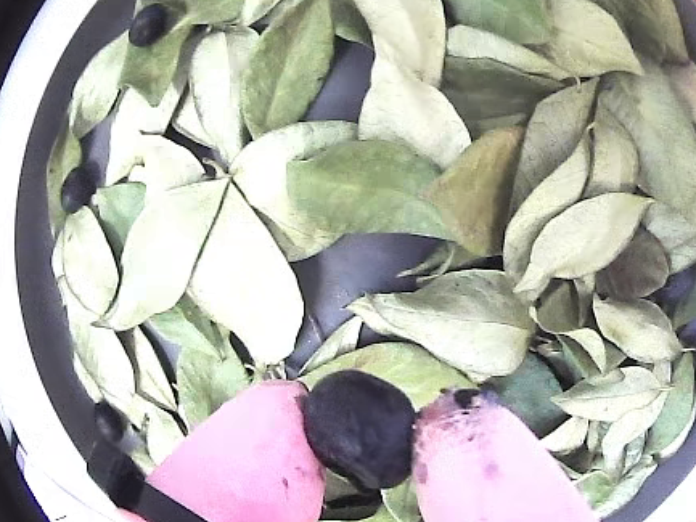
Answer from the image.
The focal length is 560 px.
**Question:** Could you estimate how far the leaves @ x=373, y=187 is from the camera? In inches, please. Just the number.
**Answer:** 5.3

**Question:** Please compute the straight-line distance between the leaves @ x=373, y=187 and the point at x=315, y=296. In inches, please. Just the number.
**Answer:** 1.2

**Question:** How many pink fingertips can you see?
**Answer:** There are two pink fingertips.

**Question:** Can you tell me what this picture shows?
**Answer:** Two pink gripper fingers hold a small, dark, round object above a round, white-rimmed container with a dark inside, filled with green and pale leaves and a few more dark round objects.

